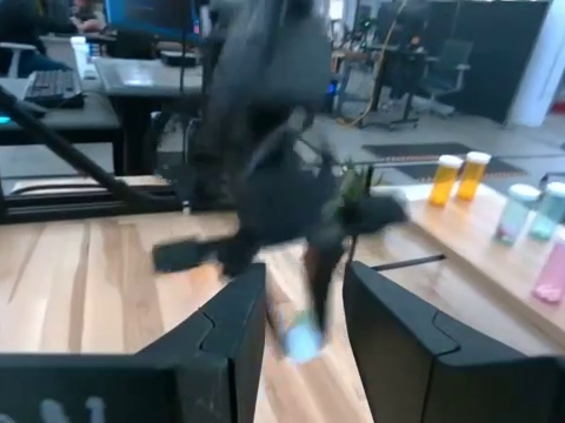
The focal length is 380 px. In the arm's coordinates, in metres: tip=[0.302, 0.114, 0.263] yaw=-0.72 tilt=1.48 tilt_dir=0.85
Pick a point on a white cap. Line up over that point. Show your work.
White cap: at (559, 188)
Going straight down, the gripper lands: below the image
Gap right in the image: about 0.312 m
Gap up in the image: about 0.298 m
Image right, in the arm's axes = (cos(yaw), sin(yaw)) = (cos(-0.72), sin(-0.72)) = (0.752, -0.659)
Image up, in the arm's axes = (-sin(yaw), cos(yaw)) = (0.659, 0.752)
Move = gap right * image right + gap up * image up = 0.312 * (0.752, -0.659) + 0.298 * (0.659, 0.752) = (0.431, 0.018) m
Target = tip + move = (0.302, 0.114) + (0.431, 0.018) = (0.733, 0.132) m
Length of the move = sqrt(0.431^2 + 0.018^2) = 0.431 m
Lined up already (within 0.02 m)? 0.431 >= 0.02, so no
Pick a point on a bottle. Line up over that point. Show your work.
Bottle: at (522, 193)
Going straight down, the gripper lands: below the image
Gap right in the image: about 0.262 m
Gap up in the image: about 0.284 m
Image right, in the arm's axes = (cos(yaw), sin(yaw)) = (cos(-0.72), sin(-0.72)) = (0.752, -0.659)
Image up, in the arm's axes = (-sin(yaw), cos(yaw)) = (0.659, 0.752)
Move = gap right * image right + gap up * image up = 0.262 * (0.752, -0.659) + 0.284 * (0.659, 0.752) = (0.384, 0.041) m
Target = tip + move = (0.302, 0.114) + (0.384, 0.041) = (0.686, 0.155) m
Length of the move = sqrt(0.384^2 + 0.041^2) = 0.386 m
Lined up already (within 0.02 m)? 0.386 >= 0.02, so no
